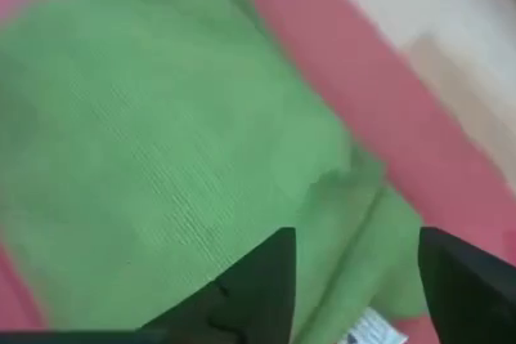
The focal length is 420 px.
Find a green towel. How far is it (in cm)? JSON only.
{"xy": [149, 143], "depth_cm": 18.8}
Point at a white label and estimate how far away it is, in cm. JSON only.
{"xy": [372, 340], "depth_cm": 17.4}
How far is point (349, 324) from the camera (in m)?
0.170
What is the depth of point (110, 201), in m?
0.183
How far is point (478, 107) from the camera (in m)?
0.232
